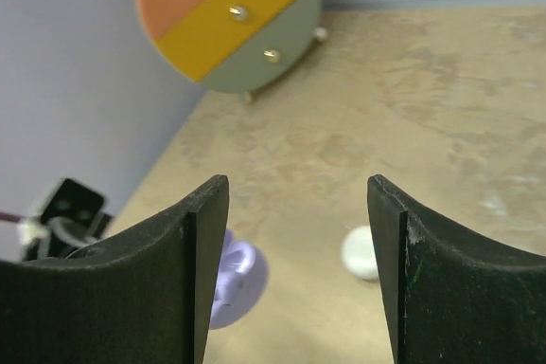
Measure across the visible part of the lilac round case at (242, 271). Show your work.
Physical size: about 4.2 cm
Opposite edges: (234, 322), (248, 243)
Size in pixels = sqrt((248 - 234)^2 + (322 - 243)^2) = 80 px
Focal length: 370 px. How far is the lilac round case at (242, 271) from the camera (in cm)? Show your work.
Distance from the camera = focal length * physical size / size in pixels = 370 * 4.2 / 80 = 19.4 cm
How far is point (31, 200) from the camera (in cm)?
57.9
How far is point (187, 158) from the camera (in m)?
0.614
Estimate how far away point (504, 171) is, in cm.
33.2
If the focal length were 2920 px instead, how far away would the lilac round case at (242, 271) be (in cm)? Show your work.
Distance from the camera = focal length * physical size / size in pixels = 2920 * 4.2 / 80 = 153.3 cm
